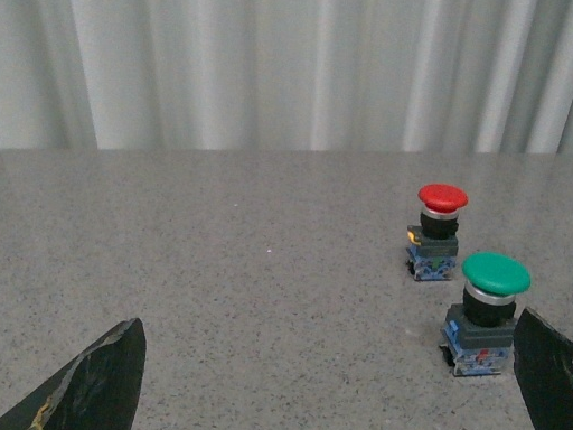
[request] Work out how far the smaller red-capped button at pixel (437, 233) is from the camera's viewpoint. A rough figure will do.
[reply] 360 millimeters
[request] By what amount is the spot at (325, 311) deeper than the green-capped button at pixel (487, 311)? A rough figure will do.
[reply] 74 millimeters
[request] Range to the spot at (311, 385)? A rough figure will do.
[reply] 275 millimeters
